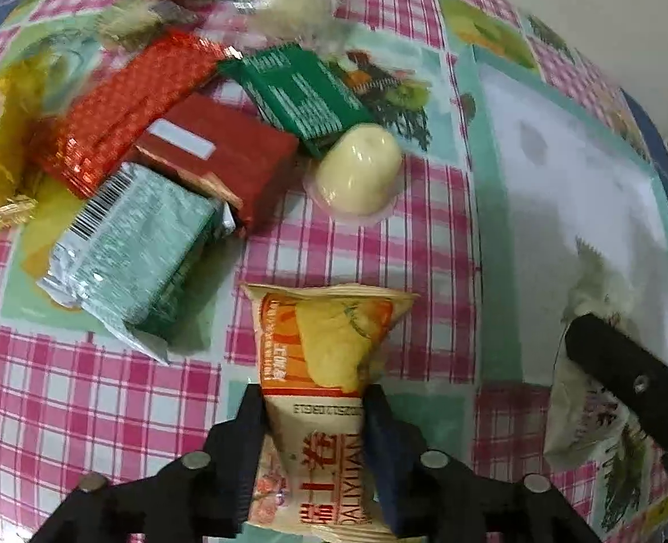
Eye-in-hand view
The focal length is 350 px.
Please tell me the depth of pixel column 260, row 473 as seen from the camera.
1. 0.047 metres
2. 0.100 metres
2
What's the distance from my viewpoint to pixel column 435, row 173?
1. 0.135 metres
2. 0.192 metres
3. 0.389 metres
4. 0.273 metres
2
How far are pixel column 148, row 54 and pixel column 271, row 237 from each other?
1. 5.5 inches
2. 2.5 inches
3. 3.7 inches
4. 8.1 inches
1
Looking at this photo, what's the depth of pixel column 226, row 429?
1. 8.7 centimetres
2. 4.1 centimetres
1
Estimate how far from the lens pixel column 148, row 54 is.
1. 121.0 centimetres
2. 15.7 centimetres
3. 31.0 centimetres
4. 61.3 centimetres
2
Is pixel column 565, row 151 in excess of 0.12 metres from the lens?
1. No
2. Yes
2
